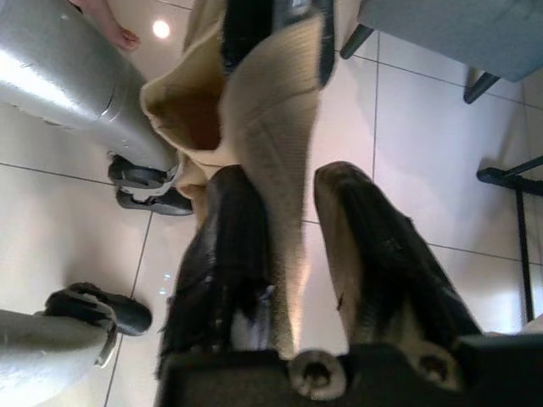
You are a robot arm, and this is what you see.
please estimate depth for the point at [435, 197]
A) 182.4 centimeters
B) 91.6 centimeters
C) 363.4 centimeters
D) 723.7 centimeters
B) 91.6 centimeters
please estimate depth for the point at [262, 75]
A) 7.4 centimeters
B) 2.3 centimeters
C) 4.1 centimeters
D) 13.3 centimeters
A) 7.4 centimeters
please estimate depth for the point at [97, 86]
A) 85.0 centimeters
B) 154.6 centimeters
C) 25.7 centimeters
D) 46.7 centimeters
C) 25.7 centimeters
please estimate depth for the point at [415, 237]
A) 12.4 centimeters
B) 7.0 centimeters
B) 7.0 centimeters
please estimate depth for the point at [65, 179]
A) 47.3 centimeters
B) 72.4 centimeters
B) 72.4 centimeters
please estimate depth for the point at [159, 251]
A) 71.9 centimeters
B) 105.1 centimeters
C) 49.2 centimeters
A) 71.9 centimeters
